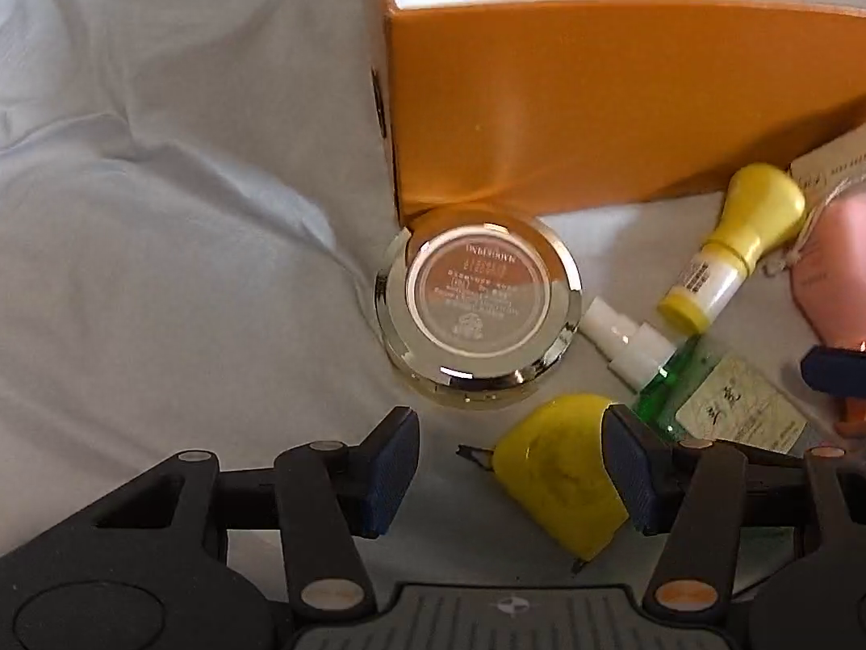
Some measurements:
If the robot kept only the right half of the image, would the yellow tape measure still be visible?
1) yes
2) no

1

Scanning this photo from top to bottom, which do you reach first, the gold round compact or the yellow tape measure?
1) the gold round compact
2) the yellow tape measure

1

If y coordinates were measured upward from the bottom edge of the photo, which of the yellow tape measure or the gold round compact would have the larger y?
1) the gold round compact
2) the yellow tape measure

1

